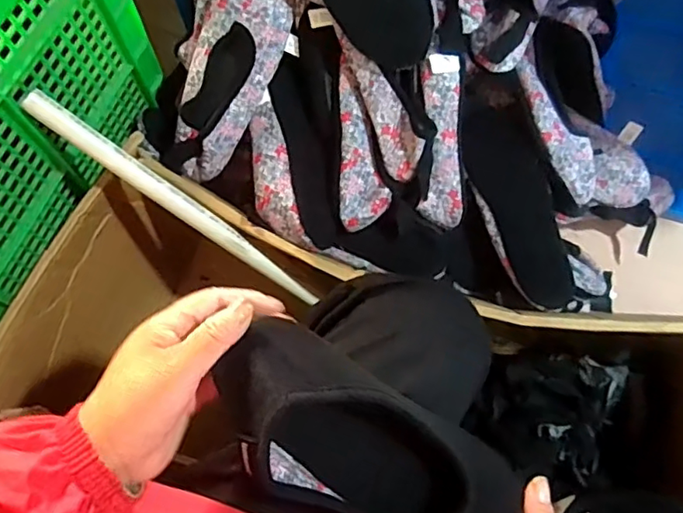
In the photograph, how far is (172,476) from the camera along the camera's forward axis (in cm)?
45.0

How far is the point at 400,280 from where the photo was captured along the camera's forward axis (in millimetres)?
507

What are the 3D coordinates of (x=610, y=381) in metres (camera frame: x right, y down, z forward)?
(0.338, 0.154, 0.758)

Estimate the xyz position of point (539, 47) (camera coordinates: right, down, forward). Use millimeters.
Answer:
(254, -272, 738)

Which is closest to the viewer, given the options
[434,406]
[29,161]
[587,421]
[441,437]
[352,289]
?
[441,437]

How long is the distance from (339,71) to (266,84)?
87 mm

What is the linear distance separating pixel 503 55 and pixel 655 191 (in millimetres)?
388

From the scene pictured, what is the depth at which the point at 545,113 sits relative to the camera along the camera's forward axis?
2.311 feet

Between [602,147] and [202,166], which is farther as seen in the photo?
[602,147]

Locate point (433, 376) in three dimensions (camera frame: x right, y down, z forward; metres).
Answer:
(0.073, 0.093, 0.474)

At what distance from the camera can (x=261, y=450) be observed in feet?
1.10

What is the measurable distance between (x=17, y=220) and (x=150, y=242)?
18.9cm

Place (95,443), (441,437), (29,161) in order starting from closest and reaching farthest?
(95,443)
(441,437)
(29,161)

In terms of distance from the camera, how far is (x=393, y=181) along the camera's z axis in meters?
0.66

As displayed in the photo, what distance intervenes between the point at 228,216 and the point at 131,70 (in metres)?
0.24

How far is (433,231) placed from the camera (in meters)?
0.70

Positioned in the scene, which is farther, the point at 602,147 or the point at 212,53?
the point at 602,147

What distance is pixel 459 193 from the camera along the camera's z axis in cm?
68.3

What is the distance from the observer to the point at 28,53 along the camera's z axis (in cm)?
52.3

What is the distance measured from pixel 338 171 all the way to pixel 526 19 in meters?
0.28

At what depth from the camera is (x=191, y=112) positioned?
0.65 m

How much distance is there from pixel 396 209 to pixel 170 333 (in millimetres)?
364

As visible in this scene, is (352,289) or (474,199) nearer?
(352,289)
